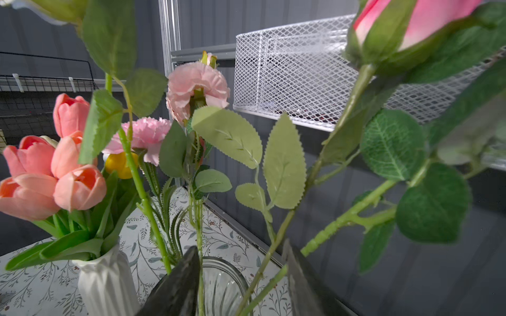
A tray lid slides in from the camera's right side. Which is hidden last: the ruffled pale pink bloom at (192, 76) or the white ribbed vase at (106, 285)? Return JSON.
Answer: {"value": "the white ribbed vase"}
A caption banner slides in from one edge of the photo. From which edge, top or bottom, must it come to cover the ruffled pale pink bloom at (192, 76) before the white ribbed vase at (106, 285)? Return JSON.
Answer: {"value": "top"}
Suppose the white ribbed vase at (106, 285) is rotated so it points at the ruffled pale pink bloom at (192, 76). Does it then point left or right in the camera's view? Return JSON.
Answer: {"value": "right"}
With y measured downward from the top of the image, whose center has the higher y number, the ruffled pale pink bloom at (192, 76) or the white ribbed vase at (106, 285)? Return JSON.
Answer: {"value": "the white ribbed vase"}
